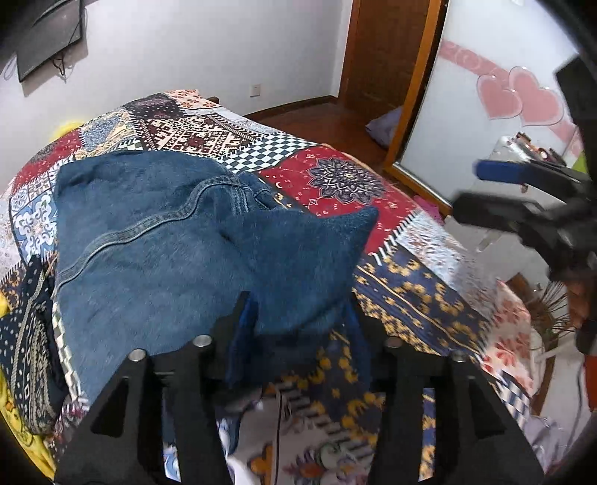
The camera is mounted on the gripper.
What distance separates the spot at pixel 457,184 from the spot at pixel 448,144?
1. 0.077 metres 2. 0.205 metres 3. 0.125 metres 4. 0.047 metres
2. 0.205 metres

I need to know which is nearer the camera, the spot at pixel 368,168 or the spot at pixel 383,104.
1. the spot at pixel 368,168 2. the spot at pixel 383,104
1. the spot at pixel 368,168

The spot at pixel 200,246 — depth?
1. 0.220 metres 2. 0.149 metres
2. 0.149 metres

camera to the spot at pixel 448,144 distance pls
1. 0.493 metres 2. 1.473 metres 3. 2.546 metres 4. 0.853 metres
4. 0.853 metres

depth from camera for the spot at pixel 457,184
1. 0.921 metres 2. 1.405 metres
1. 0.921 metres

